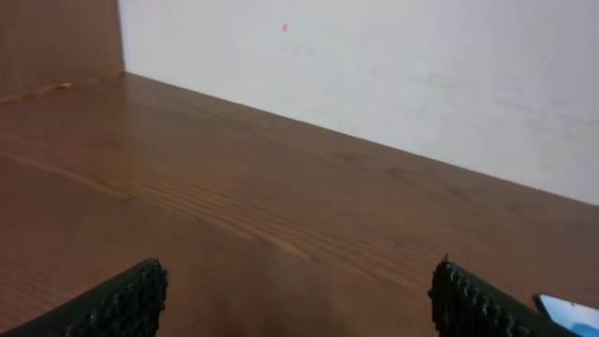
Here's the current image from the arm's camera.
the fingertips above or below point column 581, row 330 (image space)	Above.
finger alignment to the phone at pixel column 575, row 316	Right 11.2 inches and down 8.0 inches.
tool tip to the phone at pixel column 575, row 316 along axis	5.7 inches.
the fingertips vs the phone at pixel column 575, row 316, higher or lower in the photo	Higher.
